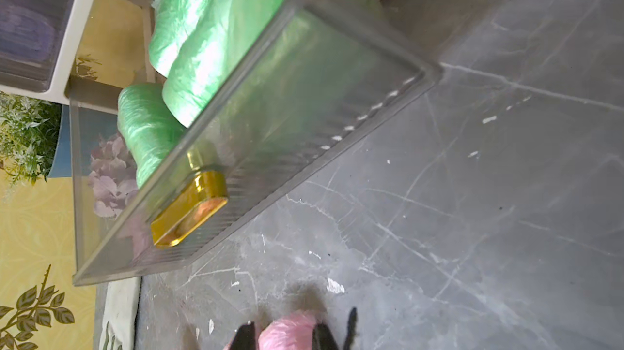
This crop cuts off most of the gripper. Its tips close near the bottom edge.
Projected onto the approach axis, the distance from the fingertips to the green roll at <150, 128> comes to 9.9 cm.
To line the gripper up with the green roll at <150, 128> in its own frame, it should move 6.8 cm left and 2.2 cm up.
